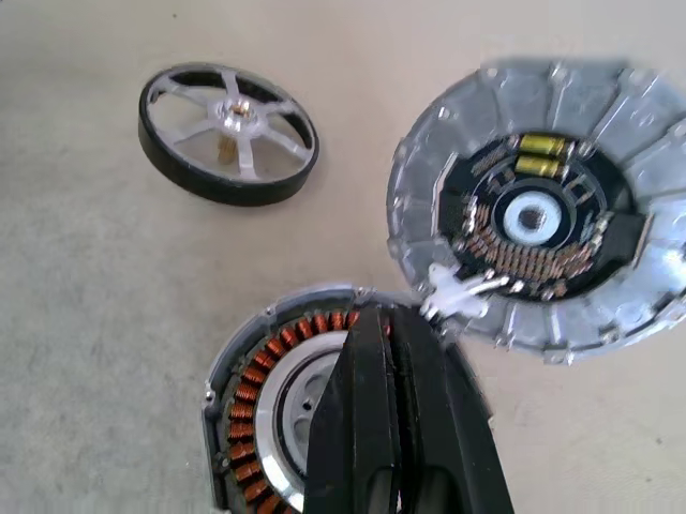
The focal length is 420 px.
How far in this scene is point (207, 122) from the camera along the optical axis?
0.19m

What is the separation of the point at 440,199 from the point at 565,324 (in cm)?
5.3

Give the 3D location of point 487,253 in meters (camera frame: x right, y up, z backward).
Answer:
(0.048, 0.001, -0.135)

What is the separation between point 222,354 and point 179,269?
6.2 cm

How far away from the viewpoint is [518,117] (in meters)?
0.12

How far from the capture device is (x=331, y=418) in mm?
67

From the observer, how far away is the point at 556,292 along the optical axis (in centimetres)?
12.7

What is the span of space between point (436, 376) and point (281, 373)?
76mm

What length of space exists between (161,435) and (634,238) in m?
0.16

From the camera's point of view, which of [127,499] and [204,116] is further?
[204,116]

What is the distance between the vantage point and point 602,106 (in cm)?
10.4

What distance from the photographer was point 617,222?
11.3cm

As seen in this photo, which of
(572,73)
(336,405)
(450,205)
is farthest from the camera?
(450,205)

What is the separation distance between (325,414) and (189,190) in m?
0.14

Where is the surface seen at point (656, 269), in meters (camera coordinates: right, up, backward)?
(0.083, -0.003, -0.109)

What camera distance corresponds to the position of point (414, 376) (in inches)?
2.79

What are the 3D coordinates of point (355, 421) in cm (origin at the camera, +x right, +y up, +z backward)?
(0.3, -2.5, -6.4)

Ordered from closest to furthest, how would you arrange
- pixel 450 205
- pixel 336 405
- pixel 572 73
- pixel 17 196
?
pixel 336 405
pixel 572 73
pixel 450 205
pixel 17 196

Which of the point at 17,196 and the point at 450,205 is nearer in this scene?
the point at 450,205

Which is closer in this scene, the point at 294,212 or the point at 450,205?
the point at 450,205

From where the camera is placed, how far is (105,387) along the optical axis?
148 millimetres

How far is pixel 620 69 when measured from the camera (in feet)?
0.33
